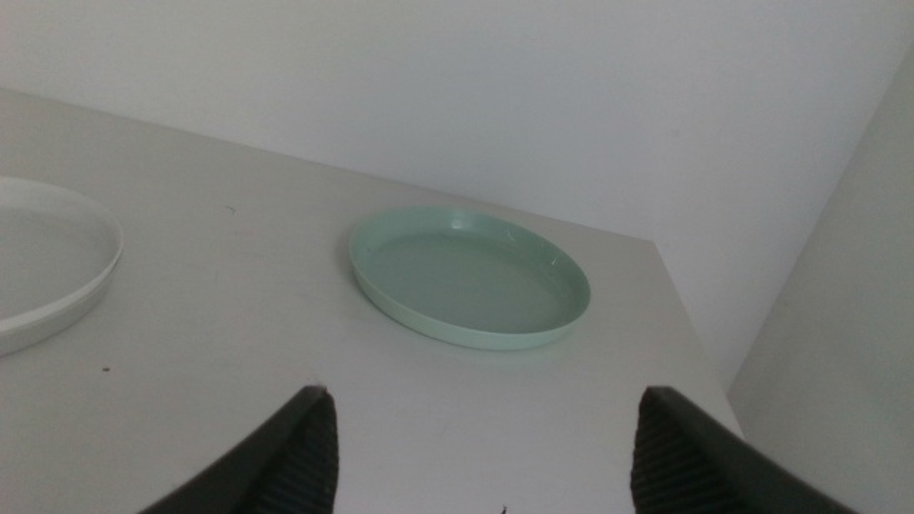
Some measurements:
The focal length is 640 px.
What is the separation between the fingertips and the mint green bowl at pixel [459, 271]? Reply in plain English.
The mint green bowl at pixel [459, 271] lies roughly 395 mm from the fingertips.

Relative to the TCP, is the white bowl at pixel [62, 236] off to the right? True or false?
false

Measured only along the gripper's pointing direction, how far away from the fingertips is the white bowl at pixel [62, 236]? Reply in plain English.
Depth-wise, along the approach, the white bowl at pixel [62, 236] lies in front of the fingers by 307 mm.

